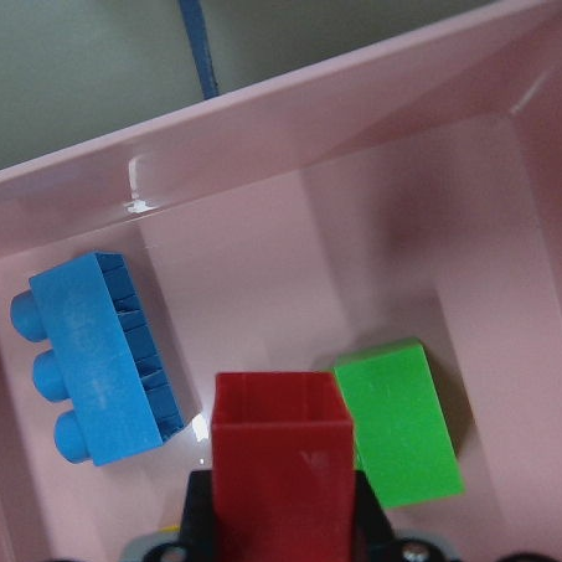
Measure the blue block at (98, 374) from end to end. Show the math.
Actual size ≈ 9.4 cm
Opposite edges: (58, 267), (129, 455)
Size in pixels = √((129 − 58)² + (455 − 267)²) = 201 px
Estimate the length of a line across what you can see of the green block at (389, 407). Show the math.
Actual size ≈ 6.5 cm
Opposite edges: (373, 349), (417, 501)
Size in pixels = √((417 − 373)² + (501 − 349)²) = 158 px
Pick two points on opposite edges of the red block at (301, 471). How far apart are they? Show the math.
Actual size ≈ 3.1 cm
Opposite edges: (214, 471), (352, 471)
Size in pixels = 352 − 214 = 138 px
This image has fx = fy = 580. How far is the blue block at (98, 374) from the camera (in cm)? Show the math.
Distance from the camera = focal length × actual size / size in pixels = 580 × 9.4 / 201 = 27.1 cm
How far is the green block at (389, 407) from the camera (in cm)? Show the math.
Distance from the camera = focal length × actual size / size in pixels = 580 × 6.5 / 158 = 23.9 cm
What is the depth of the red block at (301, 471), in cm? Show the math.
Distance from the camera = focal length × actual size / size in pixels = 580 × 3.1 / 138 = 13.0 cm
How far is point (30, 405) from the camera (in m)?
0.31
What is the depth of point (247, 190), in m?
0.28
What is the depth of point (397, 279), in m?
0.27
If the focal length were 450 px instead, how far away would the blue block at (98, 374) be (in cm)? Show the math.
Distance from the camera = focal length × actual size / size in pixels = 450 × 9.4 / 201 = 21.0 cm
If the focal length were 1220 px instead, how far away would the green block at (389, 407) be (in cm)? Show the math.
Distance from the camera = focal length × actual size / size in pixels = 1220 × 6.5 / 158 = 50.2 cm
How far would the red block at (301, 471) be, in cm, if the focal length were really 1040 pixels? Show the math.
Distance from the camera = focal length × actual size / size in pixels = 1040 × 3.1 / 138 = 23.4 cm
